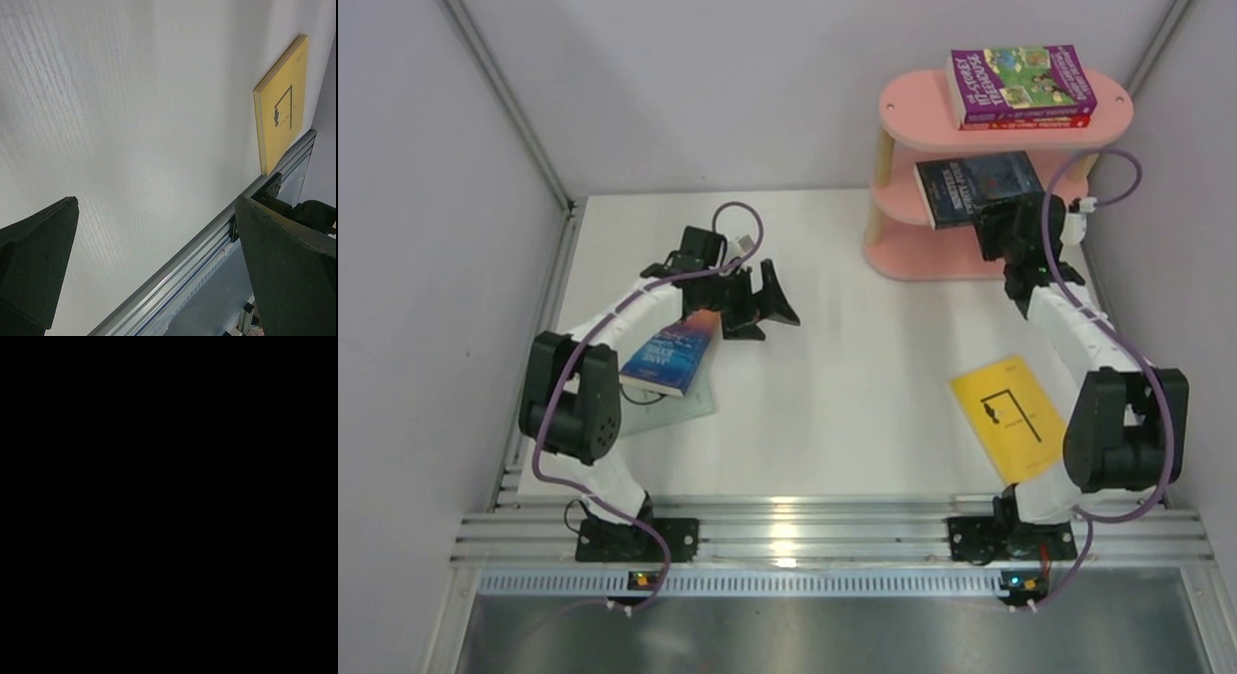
### Give me the depth of the aluminium rail at pixel (207, 259).
Options: 0.524 meters | 0.278 meters
0.524 meters

### Which sits in front relative to the camera, the spot at (286, 54) or the spot at (85, 15)?
Options: the spot at (85, 15) | the spot at (286, 54)
the spot at (85, 15)

### Estimate depth: the yellow book at pixel (280, 105).
Options: 0.477 meters | 0.707 meters
0.477 meters

### what depth is the spot at (229, 101) at
Options: 1.296 meters | 0.203 meters | 0.698 meters | 0.376 meters
0.376 meters

### Need the closer of the spot at (115, 34) and the spot at (30, 240) to the camera.
Options: the spot at (115, 34) | the spot at (30, 240)
the spot at (30, 240)

